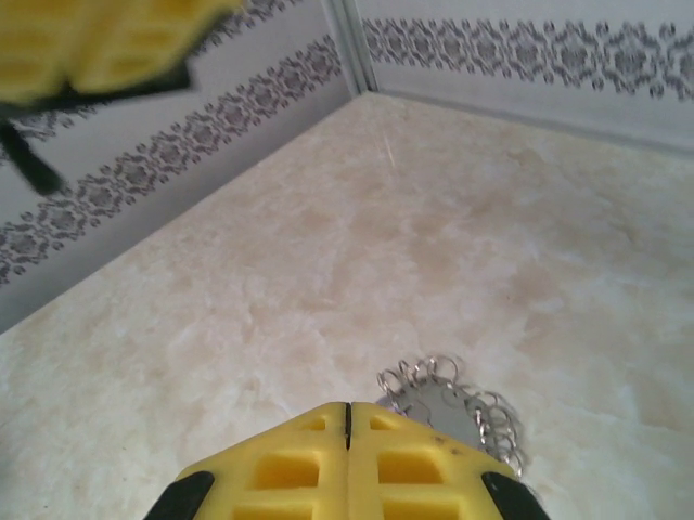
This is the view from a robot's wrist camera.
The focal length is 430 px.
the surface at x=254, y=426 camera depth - 0.351 metres
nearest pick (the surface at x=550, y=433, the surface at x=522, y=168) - the surface at x=550, y=433
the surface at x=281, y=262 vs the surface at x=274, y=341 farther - the surface at x=281, y=262
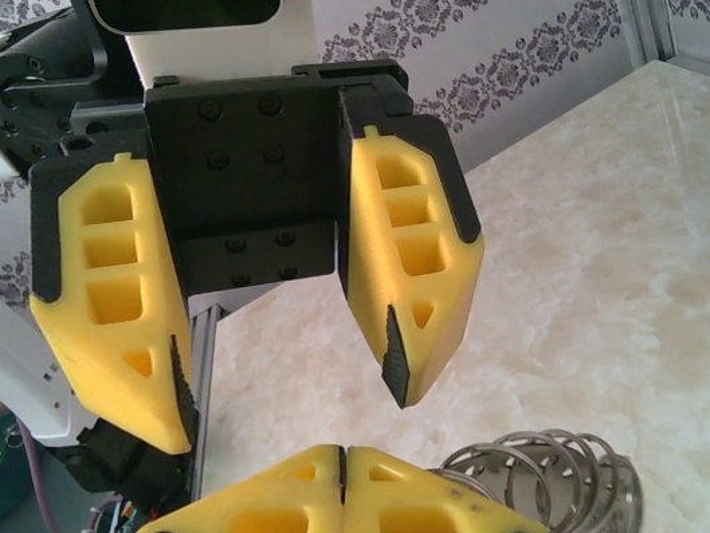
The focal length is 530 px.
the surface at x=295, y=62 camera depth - 0.153 metres
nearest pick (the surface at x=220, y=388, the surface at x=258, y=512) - the surface at x=258, y=512
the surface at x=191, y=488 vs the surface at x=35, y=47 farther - the surface at x=191, y=488
